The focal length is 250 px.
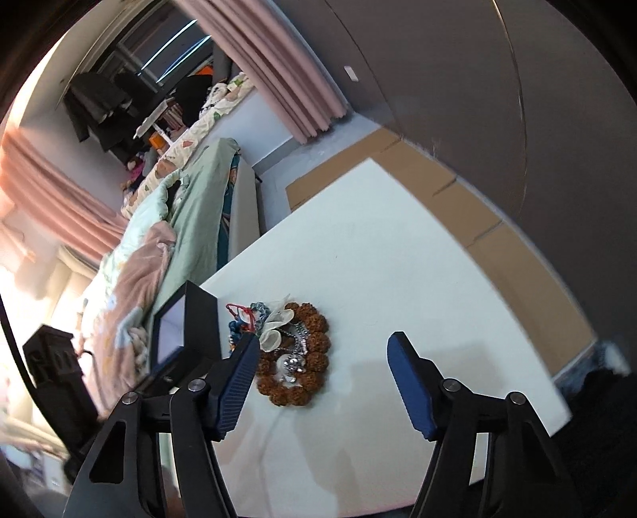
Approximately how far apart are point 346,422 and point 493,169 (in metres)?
0.700

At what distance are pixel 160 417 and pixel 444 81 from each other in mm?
771

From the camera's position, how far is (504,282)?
1.694 feet

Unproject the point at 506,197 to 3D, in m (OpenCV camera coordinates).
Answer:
(0.523, -0.217, 0.523)

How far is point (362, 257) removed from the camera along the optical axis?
236 mm

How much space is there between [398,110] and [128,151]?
7.187 ft

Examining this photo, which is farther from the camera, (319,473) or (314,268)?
(314,268)

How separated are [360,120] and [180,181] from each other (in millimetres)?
1168

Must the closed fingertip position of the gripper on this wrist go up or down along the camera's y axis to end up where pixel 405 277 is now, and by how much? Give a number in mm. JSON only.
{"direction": "up", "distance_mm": 34}

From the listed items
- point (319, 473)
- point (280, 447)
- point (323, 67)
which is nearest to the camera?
point (319, 473)

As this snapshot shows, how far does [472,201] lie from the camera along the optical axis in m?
0.674

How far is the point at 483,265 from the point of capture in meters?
0.571

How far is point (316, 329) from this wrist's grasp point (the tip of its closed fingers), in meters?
0.080

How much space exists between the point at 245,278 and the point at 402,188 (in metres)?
0.233

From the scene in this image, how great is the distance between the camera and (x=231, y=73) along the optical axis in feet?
3.976

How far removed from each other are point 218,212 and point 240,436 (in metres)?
0.776

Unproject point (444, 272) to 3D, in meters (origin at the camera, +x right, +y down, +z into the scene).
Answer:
(0.098, -0.002, 0.179)

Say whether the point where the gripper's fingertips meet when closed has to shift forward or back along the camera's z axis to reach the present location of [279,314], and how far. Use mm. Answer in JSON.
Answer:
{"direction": "forward", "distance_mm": 93}

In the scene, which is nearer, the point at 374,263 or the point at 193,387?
the point at 193,387

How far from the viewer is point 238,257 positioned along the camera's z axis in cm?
36.9

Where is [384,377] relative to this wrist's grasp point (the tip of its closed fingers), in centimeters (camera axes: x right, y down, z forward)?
(4.6, 4.0, 3.9)

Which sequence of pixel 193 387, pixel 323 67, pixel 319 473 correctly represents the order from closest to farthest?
pixel 193 387
pixel 319 473
pixel 323 67

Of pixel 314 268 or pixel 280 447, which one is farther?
pixel 314 268

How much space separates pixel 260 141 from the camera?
4.982ft

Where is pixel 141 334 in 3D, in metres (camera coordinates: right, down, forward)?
(-0.400, 0.133, 0.424)

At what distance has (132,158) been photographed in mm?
1784

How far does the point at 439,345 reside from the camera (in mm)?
156
